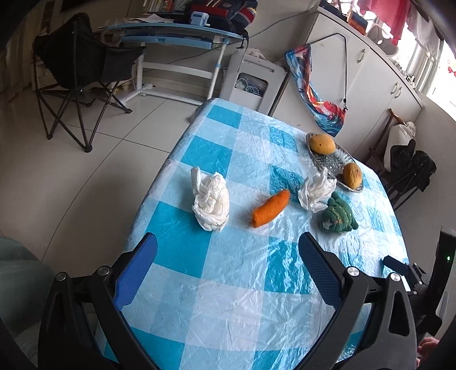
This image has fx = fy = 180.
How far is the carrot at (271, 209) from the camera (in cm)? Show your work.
Actual size ≈ 1.9 cm
Opposite edges: (265, 201), (276, 216)
Size in pixels = √((276 - 265)² + (216 - 201)²) = 19 px
Depth = focal length × actual size / size in pixels = 180 × 1.9 / 19 = 18.0 cm
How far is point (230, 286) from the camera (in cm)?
12.3
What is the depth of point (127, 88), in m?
1.096
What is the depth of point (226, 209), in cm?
15.9
